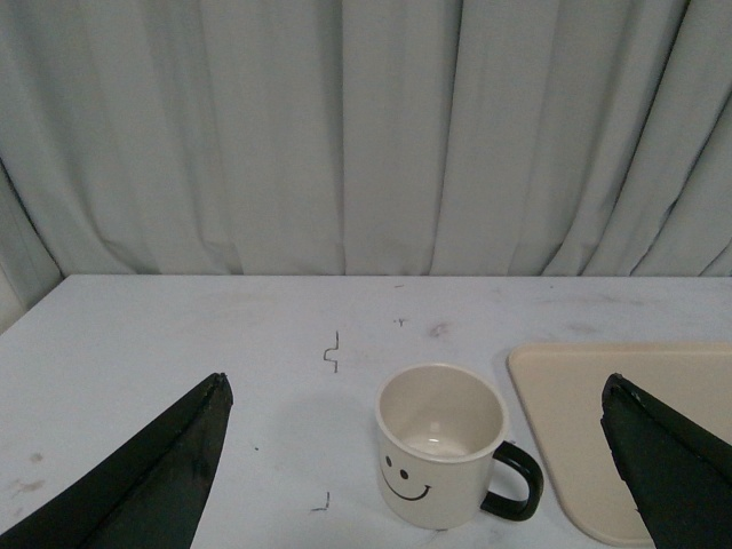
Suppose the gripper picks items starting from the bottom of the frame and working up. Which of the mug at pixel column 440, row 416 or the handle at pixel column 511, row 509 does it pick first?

the handle

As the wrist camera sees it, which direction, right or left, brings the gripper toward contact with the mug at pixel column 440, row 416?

right

